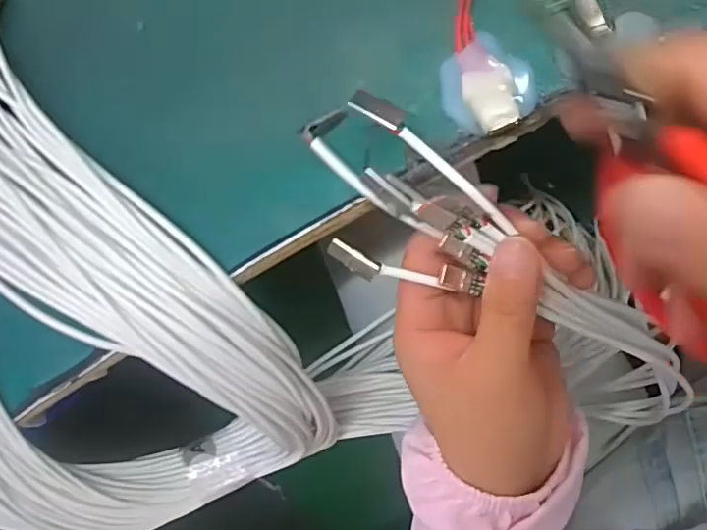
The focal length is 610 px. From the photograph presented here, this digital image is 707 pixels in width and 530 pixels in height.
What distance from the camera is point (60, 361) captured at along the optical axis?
0.915ft

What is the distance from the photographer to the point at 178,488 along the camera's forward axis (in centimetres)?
36.7

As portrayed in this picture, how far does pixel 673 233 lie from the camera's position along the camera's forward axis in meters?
0.10

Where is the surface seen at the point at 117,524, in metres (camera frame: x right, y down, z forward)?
(-0.164, 0.163, 0.350)

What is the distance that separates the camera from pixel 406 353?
0.752ft

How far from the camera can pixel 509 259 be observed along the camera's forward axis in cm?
20.5

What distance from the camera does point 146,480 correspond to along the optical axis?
14.25 inches

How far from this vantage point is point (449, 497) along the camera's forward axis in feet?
0.76

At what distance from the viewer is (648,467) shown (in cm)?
32.0

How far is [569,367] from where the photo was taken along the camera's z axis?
0.37 metres
